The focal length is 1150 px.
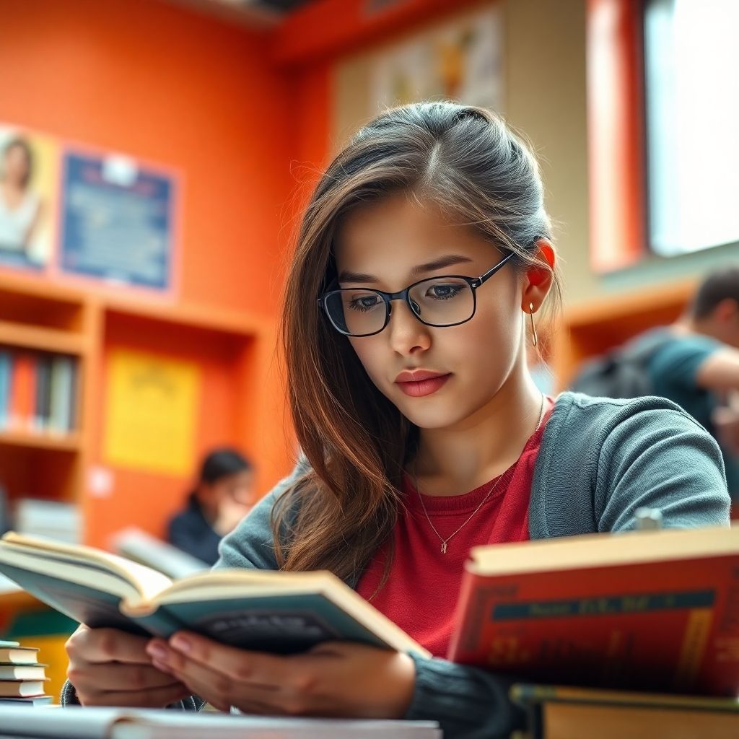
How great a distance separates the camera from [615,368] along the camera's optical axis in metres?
2.92

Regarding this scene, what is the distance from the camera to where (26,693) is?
106 centimetres

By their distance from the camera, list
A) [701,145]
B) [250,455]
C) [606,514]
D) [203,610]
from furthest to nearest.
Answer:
[250,455], [701,145], [606,514], [203,610]

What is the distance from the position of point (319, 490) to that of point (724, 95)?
3.29 meters

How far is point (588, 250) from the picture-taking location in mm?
4285

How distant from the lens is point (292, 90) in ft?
18.7

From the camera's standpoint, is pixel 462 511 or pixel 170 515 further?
pixel 170 515

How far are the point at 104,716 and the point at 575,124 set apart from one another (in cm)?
394

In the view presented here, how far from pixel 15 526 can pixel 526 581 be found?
362 cm

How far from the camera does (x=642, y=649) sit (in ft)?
2.50

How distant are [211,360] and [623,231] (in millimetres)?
1905

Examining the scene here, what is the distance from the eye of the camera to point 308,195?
56.1 inches

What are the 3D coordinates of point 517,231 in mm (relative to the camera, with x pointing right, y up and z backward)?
(167, 156, -1295)

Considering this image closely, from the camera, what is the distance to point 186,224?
516 cm

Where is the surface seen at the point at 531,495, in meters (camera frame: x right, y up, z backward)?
(0.17, -0.13, -1.19)

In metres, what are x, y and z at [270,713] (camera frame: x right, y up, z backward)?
(-0.07, -0.24, -0.81)

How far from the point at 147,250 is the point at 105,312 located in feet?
1.29

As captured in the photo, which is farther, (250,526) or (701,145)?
(701,145)

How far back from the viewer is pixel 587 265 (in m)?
4.28

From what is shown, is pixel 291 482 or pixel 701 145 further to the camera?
pixel 701 145

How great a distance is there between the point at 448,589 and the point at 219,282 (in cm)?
418

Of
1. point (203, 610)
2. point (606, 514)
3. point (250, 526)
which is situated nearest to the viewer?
point (203, 610)

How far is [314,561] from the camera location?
1.29 metres
